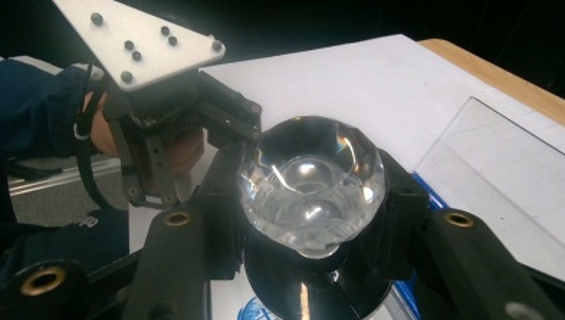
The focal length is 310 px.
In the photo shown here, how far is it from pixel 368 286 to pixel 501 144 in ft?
0.749

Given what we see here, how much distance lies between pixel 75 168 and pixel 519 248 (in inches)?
57.54

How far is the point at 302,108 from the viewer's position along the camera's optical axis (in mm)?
410

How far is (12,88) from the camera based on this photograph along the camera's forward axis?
0.261 m

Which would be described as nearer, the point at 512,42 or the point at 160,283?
the point at 160,283

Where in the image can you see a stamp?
[314, 184]

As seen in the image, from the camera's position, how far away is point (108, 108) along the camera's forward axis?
0.197 metres

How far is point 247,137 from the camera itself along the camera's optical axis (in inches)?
8.62

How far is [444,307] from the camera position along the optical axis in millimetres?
63

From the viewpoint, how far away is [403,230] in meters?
0.079

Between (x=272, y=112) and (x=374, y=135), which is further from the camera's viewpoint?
(x=272, y=112)

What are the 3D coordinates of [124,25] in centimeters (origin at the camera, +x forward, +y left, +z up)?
(15.8, 8.2, 7.0)

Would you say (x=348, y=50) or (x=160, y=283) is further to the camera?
(x=348, y=50)

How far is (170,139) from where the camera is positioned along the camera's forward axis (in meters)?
0.216

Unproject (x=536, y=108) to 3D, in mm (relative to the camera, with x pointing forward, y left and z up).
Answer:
(439, -352, 72)

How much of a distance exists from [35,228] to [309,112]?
33.3 cm

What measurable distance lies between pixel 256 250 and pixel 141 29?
0.443 ft

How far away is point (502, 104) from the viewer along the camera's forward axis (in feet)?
1.379
